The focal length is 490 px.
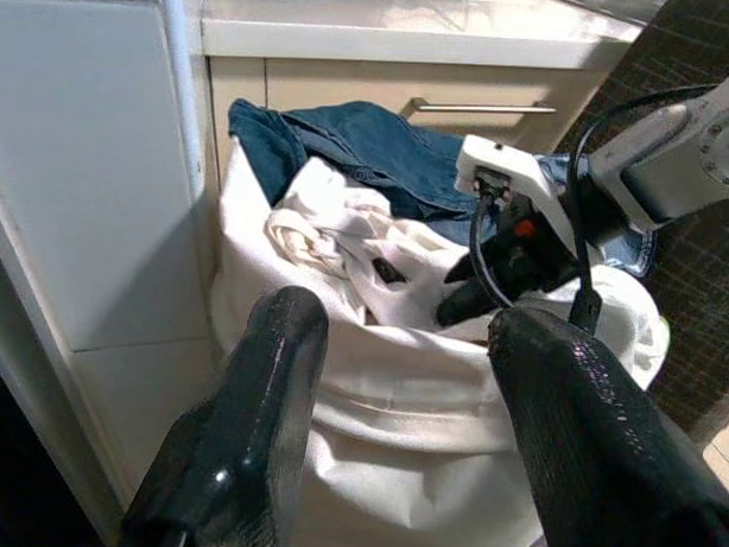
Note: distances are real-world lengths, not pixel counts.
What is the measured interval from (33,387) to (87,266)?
13.3 cm

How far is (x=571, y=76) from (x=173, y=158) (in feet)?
1.902

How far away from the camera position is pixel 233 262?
30.5 centimetres

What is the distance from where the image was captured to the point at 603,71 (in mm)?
674

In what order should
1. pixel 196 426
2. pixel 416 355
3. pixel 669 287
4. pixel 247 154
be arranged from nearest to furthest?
pixel 196 426, pixel 416 355, pixel 247 154, pixel 669 287

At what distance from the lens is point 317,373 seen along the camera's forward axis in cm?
9.9

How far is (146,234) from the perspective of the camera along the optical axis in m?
0.359

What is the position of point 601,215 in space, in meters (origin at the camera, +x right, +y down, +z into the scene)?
(0.136, -0.033, 0.275)

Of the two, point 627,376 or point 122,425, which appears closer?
point 627,376

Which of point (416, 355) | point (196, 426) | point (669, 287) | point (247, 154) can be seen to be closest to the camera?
point (196, 426)

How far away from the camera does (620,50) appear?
0.660 m

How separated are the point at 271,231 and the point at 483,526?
242mm

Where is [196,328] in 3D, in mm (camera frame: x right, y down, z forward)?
(-151, 49, 430)

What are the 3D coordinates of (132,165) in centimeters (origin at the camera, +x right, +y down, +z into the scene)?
(-15.8, -7.3, 32.5)

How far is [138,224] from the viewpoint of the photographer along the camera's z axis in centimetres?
35.3

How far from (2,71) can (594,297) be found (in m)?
0.358

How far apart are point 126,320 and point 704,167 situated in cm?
41.6

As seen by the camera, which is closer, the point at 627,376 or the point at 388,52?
the point at 627,376

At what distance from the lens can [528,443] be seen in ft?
0.272

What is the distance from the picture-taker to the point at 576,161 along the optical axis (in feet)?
0.908

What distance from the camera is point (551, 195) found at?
26.3cm

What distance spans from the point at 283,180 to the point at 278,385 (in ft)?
1.107
